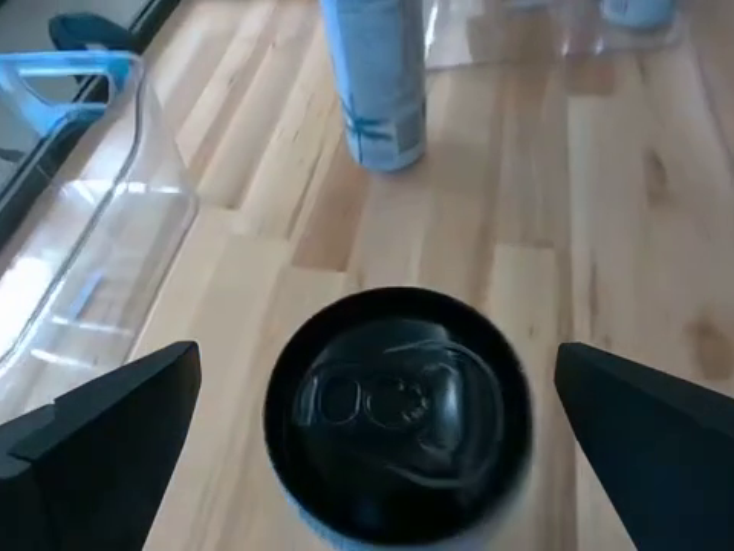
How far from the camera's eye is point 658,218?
0.30 meters

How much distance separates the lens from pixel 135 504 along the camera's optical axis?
0.08 meters

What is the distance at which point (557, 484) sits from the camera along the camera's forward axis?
230mm

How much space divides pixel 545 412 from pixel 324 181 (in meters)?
0.21

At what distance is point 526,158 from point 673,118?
10.4 cm

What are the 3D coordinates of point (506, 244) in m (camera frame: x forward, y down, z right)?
(0.309, -0.019, 0.085)

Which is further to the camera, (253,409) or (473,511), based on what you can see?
(253,409)

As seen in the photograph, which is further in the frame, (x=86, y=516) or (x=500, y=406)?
(x=500, y=406)

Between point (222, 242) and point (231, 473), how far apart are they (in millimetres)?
157

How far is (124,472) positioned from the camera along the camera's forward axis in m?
0.07

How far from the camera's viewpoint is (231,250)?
33.5 cm

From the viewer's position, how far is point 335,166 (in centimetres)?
36.8

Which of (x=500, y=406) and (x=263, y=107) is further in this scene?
(x=263, y=107)

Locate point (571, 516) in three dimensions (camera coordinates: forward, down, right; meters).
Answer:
(0.223, 0.107, 0.090)

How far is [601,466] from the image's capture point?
0.10 m

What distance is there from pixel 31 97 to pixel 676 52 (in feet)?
1.56

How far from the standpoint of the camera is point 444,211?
329 millimetres
